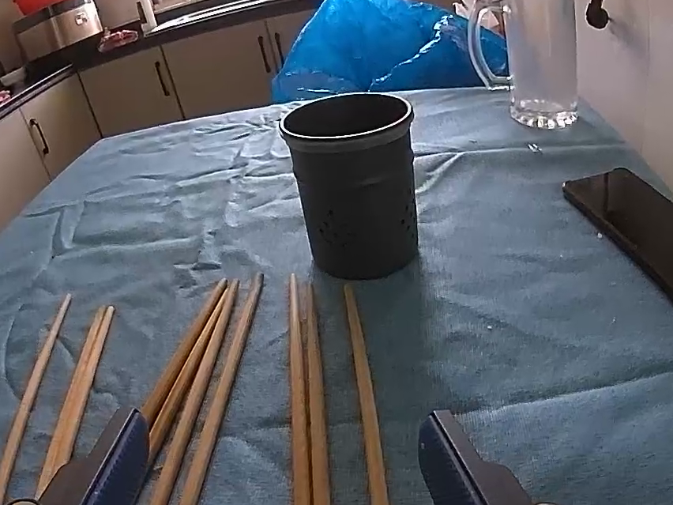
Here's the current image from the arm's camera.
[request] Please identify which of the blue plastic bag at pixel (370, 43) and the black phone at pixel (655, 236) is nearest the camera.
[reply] the black phone
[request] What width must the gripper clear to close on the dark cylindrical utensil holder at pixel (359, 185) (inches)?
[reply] 2.8 in
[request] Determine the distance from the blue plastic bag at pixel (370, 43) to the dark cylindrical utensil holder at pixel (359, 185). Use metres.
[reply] 0.660 m
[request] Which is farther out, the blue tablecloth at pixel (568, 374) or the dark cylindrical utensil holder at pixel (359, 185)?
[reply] the dark cylindrical utensil holder
